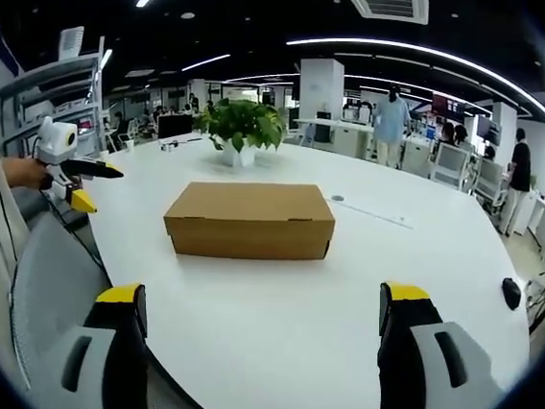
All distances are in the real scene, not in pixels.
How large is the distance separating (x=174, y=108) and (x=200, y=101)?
933 mm

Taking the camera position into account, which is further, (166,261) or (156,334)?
(166,261)

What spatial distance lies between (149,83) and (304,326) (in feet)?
24.944

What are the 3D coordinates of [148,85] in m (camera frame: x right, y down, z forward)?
(-4.146, -3.990, 4.998)

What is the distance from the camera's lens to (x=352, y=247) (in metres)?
0.402

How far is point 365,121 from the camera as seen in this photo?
4775 mm

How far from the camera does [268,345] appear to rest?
0.722ft

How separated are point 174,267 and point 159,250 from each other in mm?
67

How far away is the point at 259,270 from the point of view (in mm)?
344

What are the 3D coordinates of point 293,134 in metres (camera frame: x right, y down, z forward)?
(0.509, -1.674, 4.666)

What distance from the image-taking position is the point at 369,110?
4635mm

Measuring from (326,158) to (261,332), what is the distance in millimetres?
929

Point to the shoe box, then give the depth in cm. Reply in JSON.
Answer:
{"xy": [249, 220], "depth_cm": 32.0}

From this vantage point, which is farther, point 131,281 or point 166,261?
point 166,261

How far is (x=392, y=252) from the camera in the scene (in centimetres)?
37.8

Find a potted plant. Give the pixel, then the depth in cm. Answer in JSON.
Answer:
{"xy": [239, 130], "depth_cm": 72.7}

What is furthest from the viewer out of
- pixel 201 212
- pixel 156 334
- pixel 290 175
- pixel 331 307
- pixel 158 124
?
pixel 158 124

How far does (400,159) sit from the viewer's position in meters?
2.522

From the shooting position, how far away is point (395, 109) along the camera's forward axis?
2.067 metres
